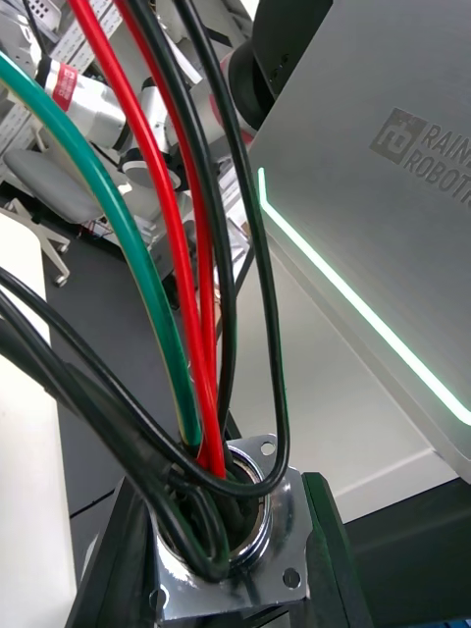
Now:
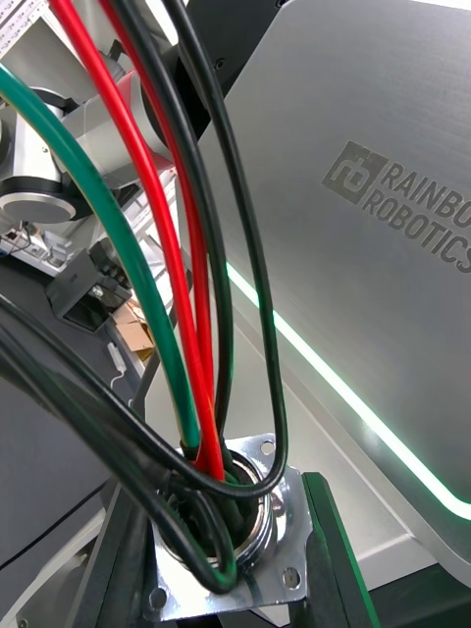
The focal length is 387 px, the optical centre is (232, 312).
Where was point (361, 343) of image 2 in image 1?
[396, 287]
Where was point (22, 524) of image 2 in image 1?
[113, 478]
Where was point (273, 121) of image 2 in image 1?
[330, 94]
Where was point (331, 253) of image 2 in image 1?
[374, 210]
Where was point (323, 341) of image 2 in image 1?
[364, 287]
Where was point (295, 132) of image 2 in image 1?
[349, 103]
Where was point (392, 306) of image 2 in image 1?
[424, 252]
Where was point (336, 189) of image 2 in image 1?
[381, 152]
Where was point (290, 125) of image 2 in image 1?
[345, 96]
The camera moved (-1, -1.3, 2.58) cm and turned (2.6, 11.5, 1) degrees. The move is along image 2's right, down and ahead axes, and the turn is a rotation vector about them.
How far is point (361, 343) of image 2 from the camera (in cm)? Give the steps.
In image 1: (396, 287)
Lens distortion: small
With the camera's turn undone = (396, 287) rotated by (-2.6, -11.5, -1) degrees = (310, 304)
Shift in x = 310 - 361 = -51 px
Pixels from centre = 310 - 232 = 78 px
Depth = (focal length * move right - pixels from centre * move ahead) / shift = (387 * (-1) - 78 * 2.58) / (-51) = (-387 - 201.24) / (-51) = -588.24 / (-51) = 11.5 cm
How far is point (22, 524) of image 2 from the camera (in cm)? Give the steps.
In image 1: (113, 478)
Lens distortion: small
With the camera's turn undone = (113, 478) rotated by (-2.6, -11.5, -1) degrees = (21, 518)
Shift in y = 518 - 524 = -6 px, too small to triangulate
Depth: about 136.4 cm
